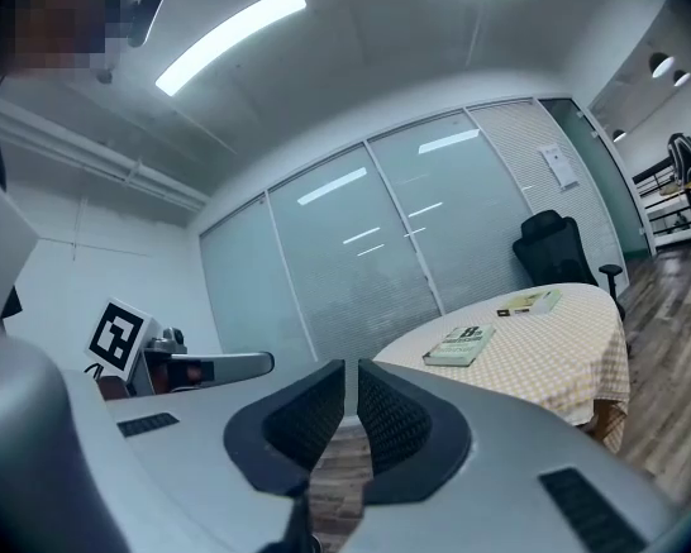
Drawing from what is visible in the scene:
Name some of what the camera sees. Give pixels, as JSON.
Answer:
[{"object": "thin book", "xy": [532, 304]}]

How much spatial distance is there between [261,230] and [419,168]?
156.1 centimetres

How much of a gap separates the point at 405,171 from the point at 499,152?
919mm

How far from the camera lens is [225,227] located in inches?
74.03

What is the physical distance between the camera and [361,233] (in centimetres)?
152.0

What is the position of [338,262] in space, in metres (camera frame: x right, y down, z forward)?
(-0.057, -0.113, 1.554)

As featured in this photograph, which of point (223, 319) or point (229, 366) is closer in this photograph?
point (229, 366)

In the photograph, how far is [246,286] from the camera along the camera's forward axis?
1.77m

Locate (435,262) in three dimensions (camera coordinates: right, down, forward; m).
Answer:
(0.689, -0.103, 1.369)

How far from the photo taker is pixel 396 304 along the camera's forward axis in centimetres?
142.9

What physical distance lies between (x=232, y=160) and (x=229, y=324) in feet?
6.28

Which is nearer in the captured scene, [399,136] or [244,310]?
[399,136]

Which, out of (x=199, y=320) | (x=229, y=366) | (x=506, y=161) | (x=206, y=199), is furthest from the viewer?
(x=206, y=199)

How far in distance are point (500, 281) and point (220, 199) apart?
9.525ft

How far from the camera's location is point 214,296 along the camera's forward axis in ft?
6.15

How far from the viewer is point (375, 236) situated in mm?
1493

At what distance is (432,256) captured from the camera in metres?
1.38

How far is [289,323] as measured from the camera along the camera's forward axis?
163.5 centimetres
